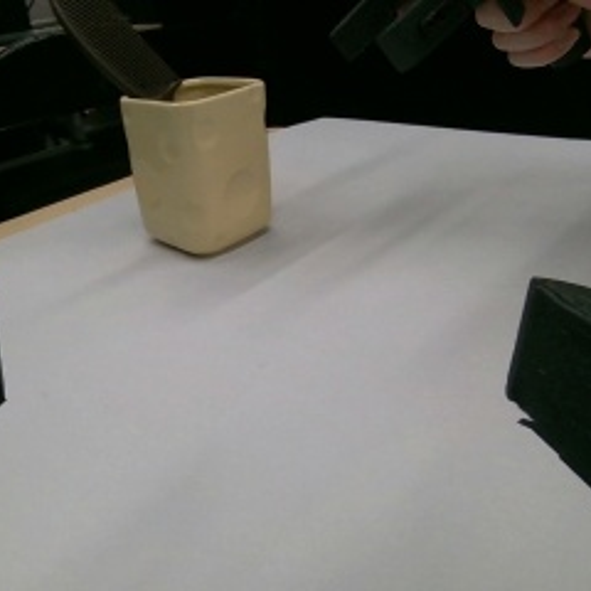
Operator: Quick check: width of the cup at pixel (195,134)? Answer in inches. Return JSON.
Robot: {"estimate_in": 3.9}
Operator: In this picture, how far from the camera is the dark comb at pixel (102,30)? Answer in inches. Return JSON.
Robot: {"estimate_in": 14.2}
